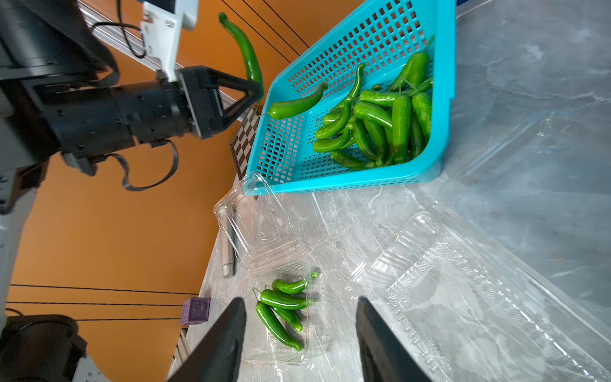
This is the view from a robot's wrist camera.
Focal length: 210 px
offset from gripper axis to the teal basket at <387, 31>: 12.9 cm right and 13.9 cm up
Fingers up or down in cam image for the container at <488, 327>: Down
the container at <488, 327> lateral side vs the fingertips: Right
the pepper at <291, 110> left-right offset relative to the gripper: 1.2 cm left
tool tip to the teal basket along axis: 32.2 cm
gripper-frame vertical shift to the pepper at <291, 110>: 4.4 cm up
